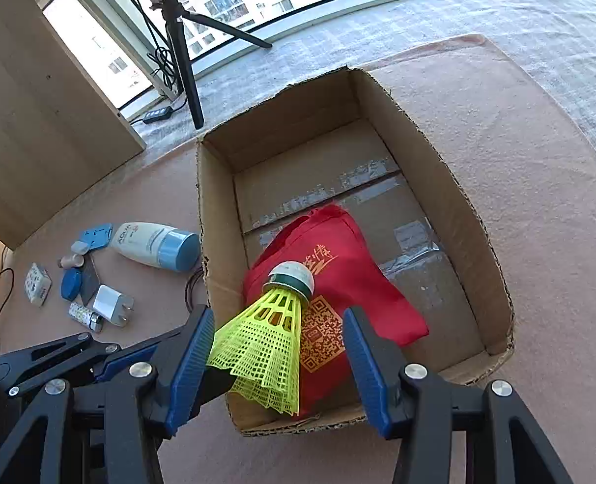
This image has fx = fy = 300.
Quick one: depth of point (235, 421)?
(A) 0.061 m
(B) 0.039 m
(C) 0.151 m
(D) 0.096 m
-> C
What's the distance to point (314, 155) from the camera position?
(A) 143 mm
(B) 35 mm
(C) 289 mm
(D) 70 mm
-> C
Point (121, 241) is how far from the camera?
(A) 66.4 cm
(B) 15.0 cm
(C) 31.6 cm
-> C
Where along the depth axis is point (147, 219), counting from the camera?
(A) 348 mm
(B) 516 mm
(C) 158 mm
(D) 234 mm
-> A
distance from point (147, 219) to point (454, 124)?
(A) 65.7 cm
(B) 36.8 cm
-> B
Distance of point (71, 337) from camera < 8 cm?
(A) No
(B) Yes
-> A
